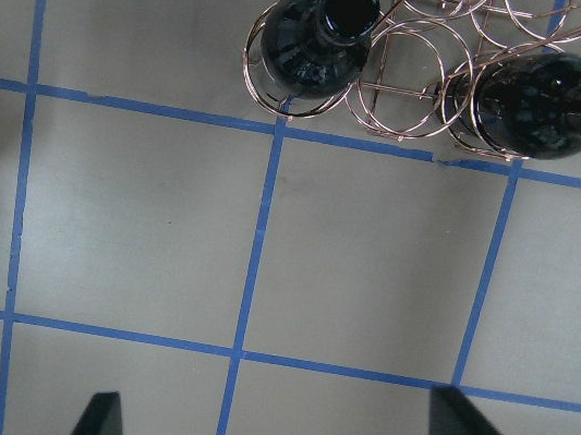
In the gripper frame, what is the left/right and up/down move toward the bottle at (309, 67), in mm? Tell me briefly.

You'd move 33 millimeters to the right and 135 millimeters up.

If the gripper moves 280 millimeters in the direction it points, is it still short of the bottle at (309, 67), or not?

no

